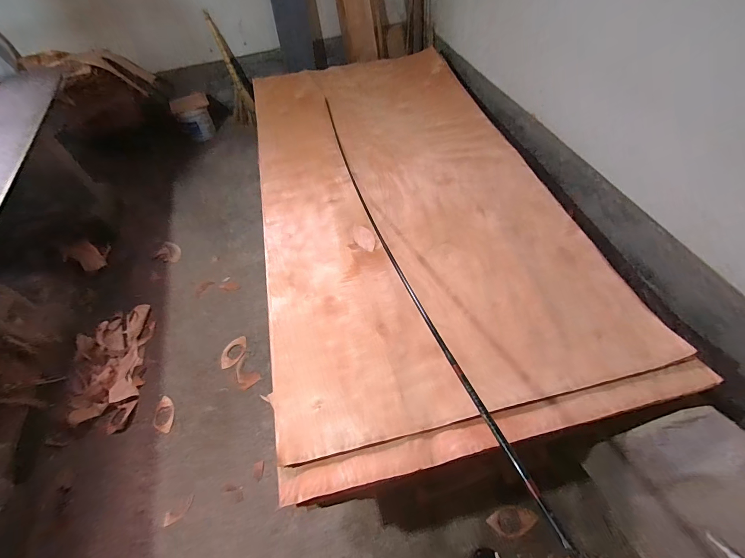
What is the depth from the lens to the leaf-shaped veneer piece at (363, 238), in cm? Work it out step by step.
Opposite edges: (364, 226), (364, 250)
Real span across the line of sight: about 10.3 cm
Span in pixels = 250 - 226 = 24 px
Focal length: about 330 px
Distance from the camera = focal length * real span / span in pixels = 330 * 10.3 / 24 = 141.6 cm
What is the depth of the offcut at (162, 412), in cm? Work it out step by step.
Opposite edges: (167, 396), (160, 433)
Real span across the line of sight: about 16.6 cm
Span in pixels = sqrt((167 - 160)^2 + (433 - 396)^2) = 38 px
Distance from the camera = focal length * real span / span in pixels = 330 * 16.6 / 38 = 144.2 cm
